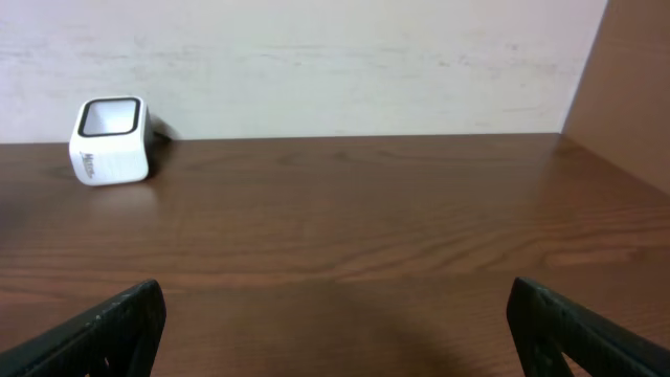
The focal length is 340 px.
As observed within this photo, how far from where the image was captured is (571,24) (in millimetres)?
549

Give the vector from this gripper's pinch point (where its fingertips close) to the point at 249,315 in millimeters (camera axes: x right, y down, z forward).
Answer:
(-68, 73, 188)

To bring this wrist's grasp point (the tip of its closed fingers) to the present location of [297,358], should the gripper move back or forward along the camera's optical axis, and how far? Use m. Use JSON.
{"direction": "forward", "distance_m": 0.157}

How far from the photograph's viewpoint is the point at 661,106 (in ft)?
1.558

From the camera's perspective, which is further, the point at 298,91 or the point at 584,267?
the point at 298,91

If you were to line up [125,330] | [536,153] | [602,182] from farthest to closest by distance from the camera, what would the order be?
[536,153] → [602,182] → [125,330]

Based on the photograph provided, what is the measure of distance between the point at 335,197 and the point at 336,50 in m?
0.245

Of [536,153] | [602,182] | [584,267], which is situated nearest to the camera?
[584,267]

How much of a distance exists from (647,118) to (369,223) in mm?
454

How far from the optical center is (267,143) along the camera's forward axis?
1.884ft

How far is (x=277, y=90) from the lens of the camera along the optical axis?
55.4 centimetres

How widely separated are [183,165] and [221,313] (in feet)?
0.942

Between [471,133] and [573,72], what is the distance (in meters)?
0.197

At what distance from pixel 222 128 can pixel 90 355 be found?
0.547 meters

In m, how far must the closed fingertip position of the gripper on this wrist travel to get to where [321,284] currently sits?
0.225

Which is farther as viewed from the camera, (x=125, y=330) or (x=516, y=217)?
(x=516, y=217)

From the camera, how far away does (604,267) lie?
340 mm

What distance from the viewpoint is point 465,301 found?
301 millimetres

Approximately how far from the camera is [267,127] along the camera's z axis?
584mm

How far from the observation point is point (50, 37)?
482 mm

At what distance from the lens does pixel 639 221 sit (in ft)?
1.351

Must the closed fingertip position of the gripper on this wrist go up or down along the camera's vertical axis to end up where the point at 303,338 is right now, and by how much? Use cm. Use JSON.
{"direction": "down", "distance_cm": 8.4}

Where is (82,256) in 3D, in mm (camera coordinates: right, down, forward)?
(-250, 69, 337)

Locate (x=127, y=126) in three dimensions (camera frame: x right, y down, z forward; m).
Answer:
(-0.280, -0.083, 0.461)

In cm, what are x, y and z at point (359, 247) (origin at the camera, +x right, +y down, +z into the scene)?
(2.9, 6.4, 35.9)

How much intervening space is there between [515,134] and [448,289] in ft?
1.474

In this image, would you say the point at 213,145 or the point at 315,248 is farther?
the point at 213,145
